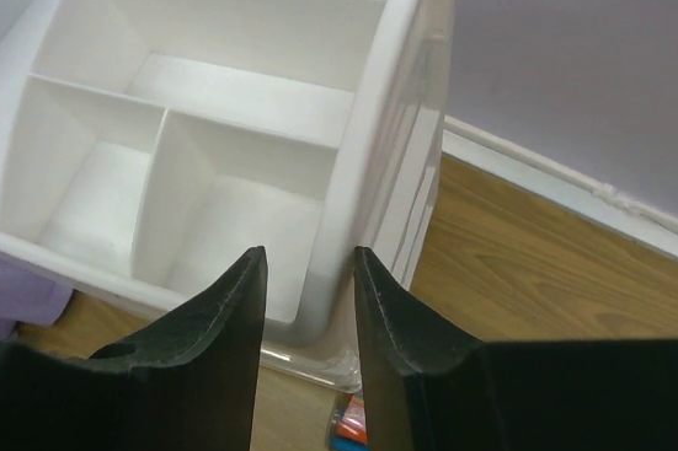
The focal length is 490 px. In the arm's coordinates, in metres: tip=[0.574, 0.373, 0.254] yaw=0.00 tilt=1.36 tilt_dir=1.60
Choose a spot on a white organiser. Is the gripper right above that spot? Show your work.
White organiser: pixel (181, 82)
Going straight down, the gripper lands at: (372, 367)
Offset right in the image: about -0.065 m
Offset up in the image: about 0.099 m
Image right, in the arm's axes = (cos(yaw), sin(yaw)) = (cos(0.00), sin(0.00)) = (1.000, 0.000)
Image up, in the arm's axes = (-sin(yaw), cos(yaw)) = (0.000, 1.000)
Move = offset right * image right + offset up * image up = -0.065 * (1.000, 0.000) + 0.099 * (0.000, 1.000) = (-0.065, 0.099) m
Target = tip + move = (0.574, 0.373) + (-0.065, 0.099) = (0.509, 0.472) m
Distance to move = sqrt((-0.065)^2 + 0.099^2) = 0.118 m
Lined up (within 0.02 m)? 0.118 >= 0.02, so no
